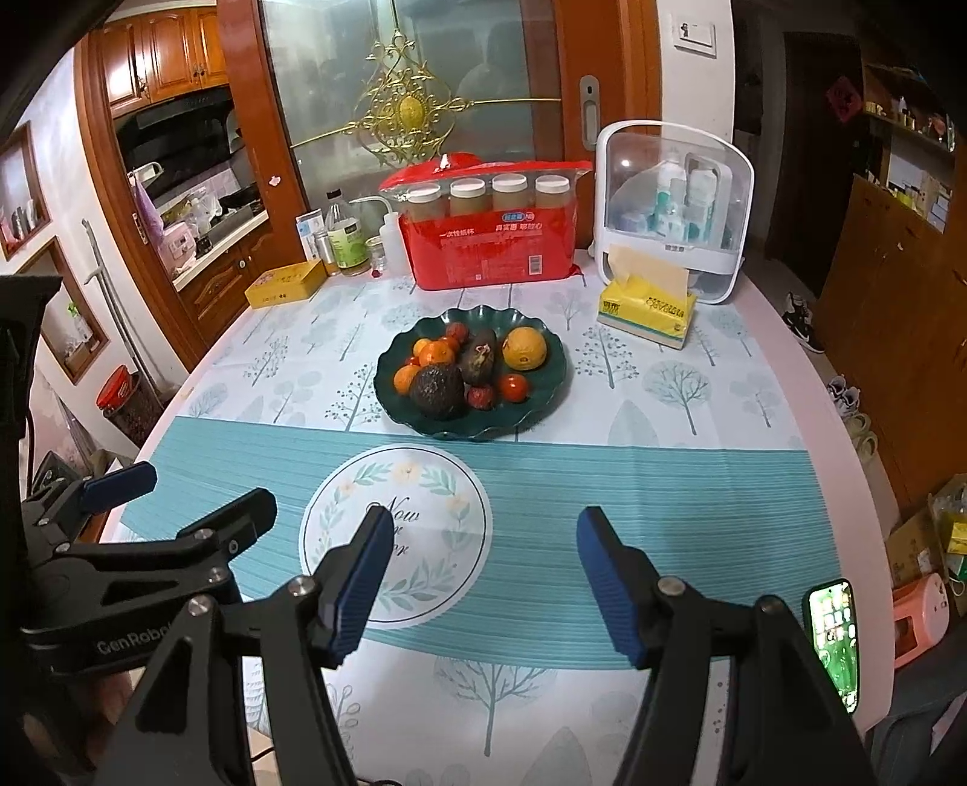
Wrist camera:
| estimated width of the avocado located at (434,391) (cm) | 6.0 |
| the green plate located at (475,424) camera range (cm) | 41.4 |
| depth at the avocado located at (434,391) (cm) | 39.3 |
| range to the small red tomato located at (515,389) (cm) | 41.6 |
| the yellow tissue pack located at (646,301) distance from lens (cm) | 46.7 |
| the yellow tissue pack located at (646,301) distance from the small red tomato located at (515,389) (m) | 0.238 |
